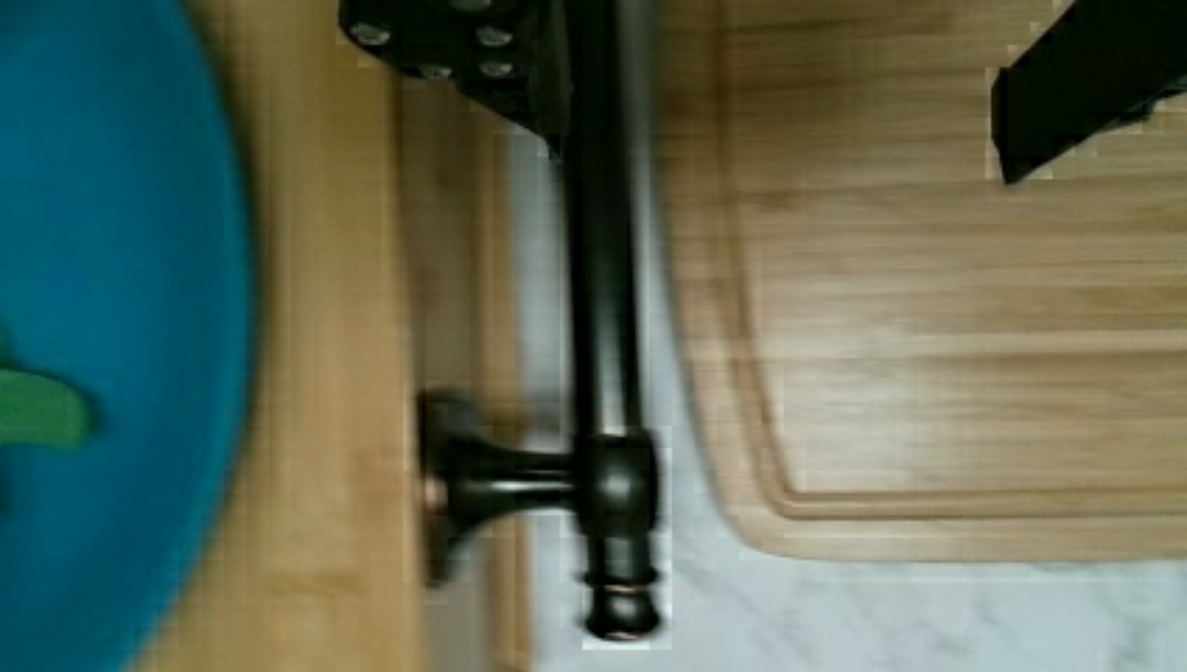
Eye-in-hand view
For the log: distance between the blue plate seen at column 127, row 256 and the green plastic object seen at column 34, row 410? 0.040 m
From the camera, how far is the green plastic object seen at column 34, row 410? 0.195 m
